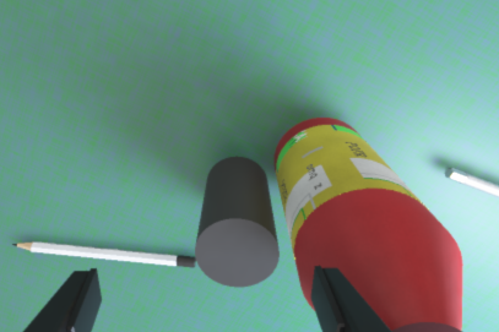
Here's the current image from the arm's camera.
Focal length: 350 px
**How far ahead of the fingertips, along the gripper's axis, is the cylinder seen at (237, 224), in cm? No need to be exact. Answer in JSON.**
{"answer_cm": 6}

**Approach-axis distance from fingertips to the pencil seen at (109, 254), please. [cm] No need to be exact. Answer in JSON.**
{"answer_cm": 13}

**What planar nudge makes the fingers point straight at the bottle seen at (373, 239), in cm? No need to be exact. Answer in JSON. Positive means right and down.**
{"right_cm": 6, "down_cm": -1}

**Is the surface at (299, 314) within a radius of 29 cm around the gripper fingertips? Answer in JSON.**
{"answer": true}

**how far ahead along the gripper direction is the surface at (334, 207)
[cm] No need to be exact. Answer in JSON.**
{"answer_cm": 3}

